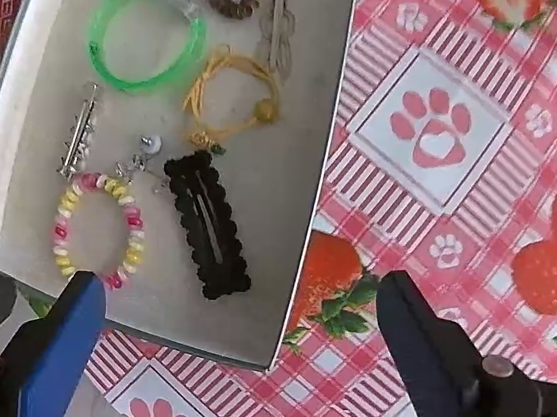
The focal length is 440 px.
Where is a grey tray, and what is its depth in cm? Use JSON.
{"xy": [14, 76], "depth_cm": 26.5}
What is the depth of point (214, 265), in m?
0.236
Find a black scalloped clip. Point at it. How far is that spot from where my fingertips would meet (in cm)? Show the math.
Where the fingertips would meet: pixel (242, 285), depth ≈ 12.9 cm
Black scalloped clip: pixel (207, 227), depth ≈ 24.0 cm
Forward = object depth - fingertip depth = 24.0 - 12.9 = 11.1 cm
Right of the fingertips ≈ -1.8 cm
Down from the fingertips ≈ -0.2 cm
Distance = sqrt(forward^2 + right^2 + down^2) = sqrt(11.1^2 + (-1.8)^2 + (-0.2)^2) = 11.2 cm
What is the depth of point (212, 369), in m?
0.239
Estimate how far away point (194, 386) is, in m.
0.239
